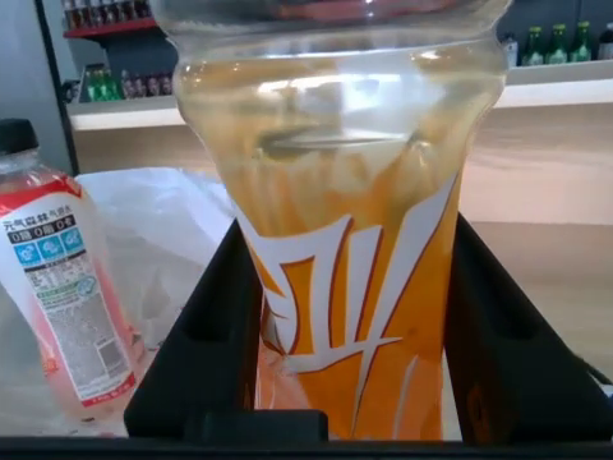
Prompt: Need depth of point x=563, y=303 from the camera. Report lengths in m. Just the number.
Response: 0.356

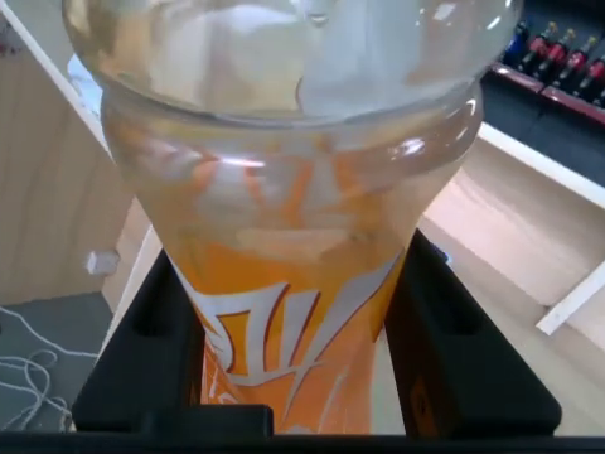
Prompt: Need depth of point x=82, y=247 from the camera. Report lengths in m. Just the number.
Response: 1.277

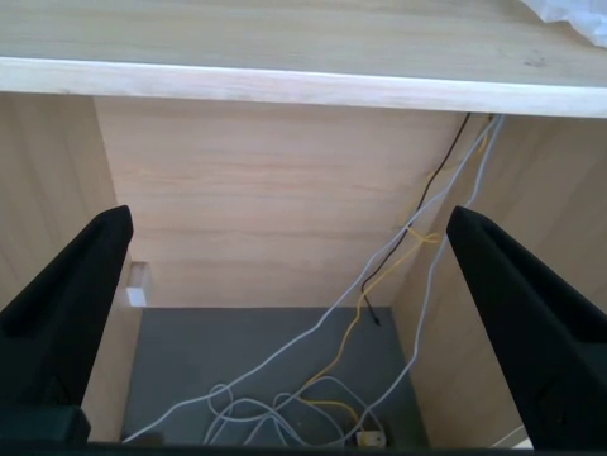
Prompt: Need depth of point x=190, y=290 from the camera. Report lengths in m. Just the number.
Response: 1.083

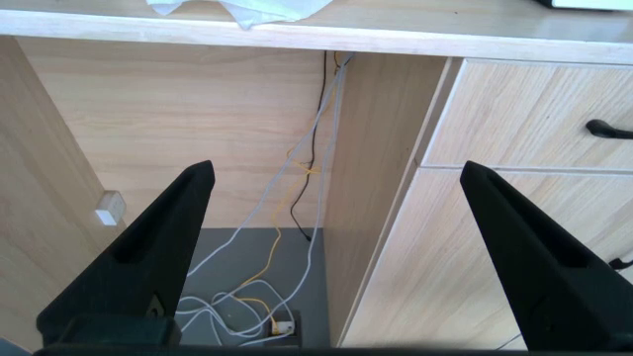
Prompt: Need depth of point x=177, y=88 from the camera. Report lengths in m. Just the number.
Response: 0.795

